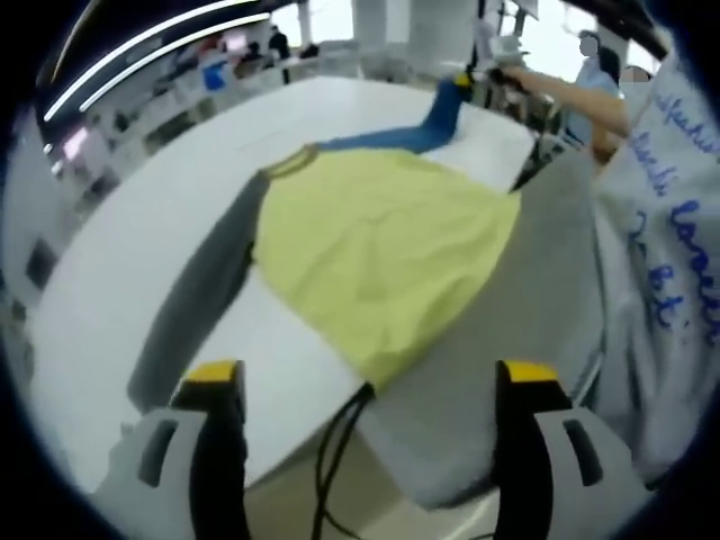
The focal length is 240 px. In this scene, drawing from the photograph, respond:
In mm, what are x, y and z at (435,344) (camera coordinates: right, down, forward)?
(68, 82, 228)

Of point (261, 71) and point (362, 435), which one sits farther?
point (261, 71)

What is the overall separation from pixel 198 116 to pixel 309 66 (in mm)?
1576

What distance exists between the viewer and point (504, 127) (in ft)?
1.88

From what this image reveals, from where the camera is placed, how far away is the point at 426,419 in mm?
183

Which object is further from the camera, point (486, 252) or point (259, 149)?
point (259, 149)

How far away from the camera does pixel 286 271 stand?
28.3 cm

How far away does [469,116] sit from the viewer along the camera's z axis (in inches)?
24.00

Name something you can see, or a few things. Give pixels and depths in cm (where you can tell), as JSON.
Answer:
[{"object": "broad white table", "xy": [147, 225]}, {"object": "garment", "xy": [383, 259], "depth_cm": 29.0}]

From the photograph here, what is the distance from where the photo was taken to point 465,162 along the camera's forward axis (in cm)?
42.9

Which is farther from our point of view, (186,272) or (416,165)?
(416,165)

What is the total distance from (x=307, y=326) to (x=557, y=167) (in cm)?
41.6

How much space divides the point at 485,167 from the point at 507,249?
22.9 centimetres

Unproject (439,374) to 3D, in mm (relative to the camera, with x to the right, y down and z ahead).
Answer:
(69, 106, 208)

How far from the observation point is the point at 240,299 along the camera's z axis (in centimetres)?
26.4

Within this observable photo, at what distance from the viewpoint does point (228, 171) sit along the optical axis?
44.3 cm

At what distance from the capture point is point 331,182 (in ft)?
1.26
